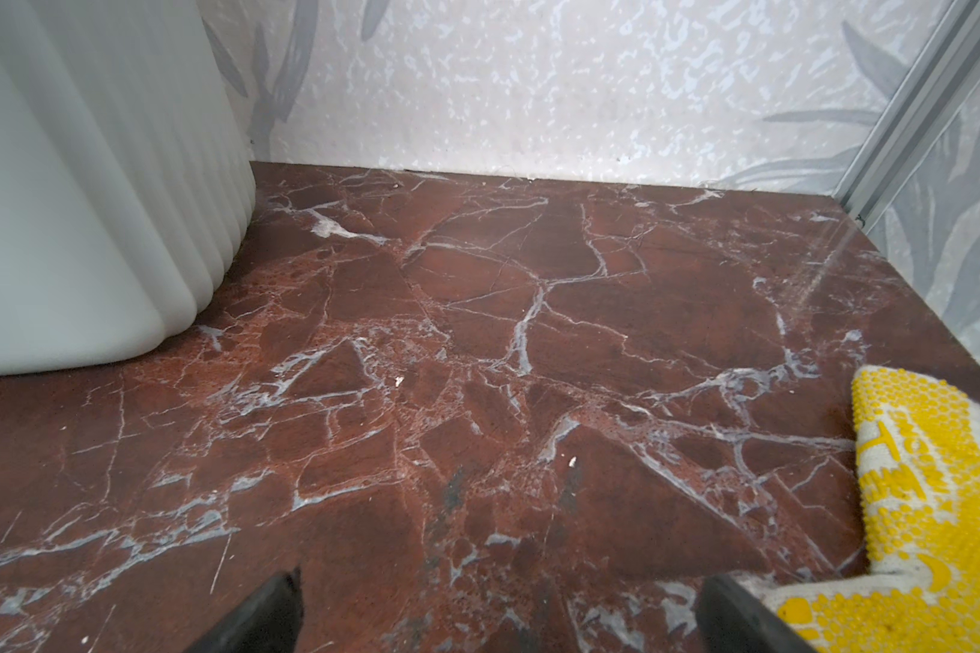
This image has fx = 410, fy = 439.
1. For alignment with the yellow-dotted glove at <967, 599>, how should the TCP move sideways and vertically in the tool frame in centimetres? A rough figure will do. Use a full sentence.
Lining the jaws up with the yellow-dotted glove at <967, 599> requires a translation of 17 cm right and 5 cm down.
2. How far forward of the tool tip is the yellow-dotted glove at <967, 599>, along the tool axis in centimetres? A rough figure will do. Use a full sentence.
Projected onto the approach axis, the distance from the fingertips to the yellow-dotted glove at <967, 599> comes to 3 cm.
